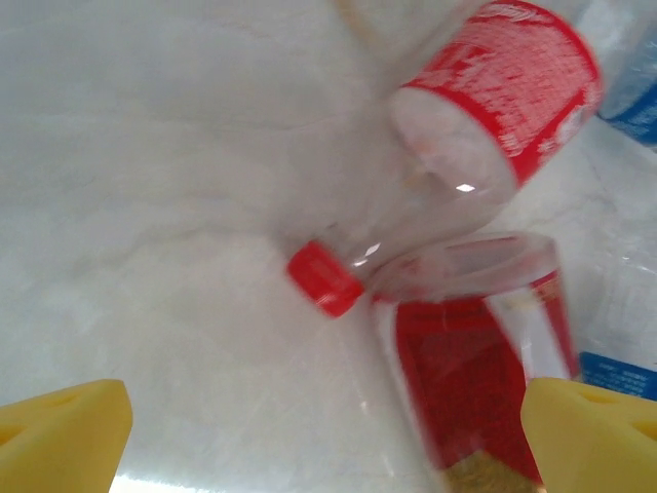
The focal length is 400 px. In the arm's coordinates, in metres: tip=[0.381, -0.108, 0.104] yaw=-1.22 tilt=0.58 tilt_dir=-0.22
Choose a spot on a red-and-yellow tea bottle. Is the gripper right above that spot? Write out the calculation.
Red-and-yellow tea bottle: at (467, 358)
Going straight down, the gripper lands at: (258, 335)
Error right in the image: about 0.055 m
Error up in the image: about 0.000 m
Image right, in the arm's axes = (cos(yaw), sin(yaw)) = (cos(-1.22), sin(-1.22)) = (0.344, -0.939)
Image up, in the arm's axes = (-sin(yaw), cos(yaw)) = (0.939, 0.344)
Move = error right * image right + error up * image up = 0.055 * (0.344, -0.939) + 0.000 * (0.939, 0.344) = (0.019, -0.052) m
New position = tip + move = (0.381, -0.108) + (0.019, -0.052) = (0.400, -0.160) m
Length of the move = sqrt(0.019^2 + (-0.052)^2) = 0.055 m
Lined up (within 0.02 m)? 0.055 >= 0.02, so no
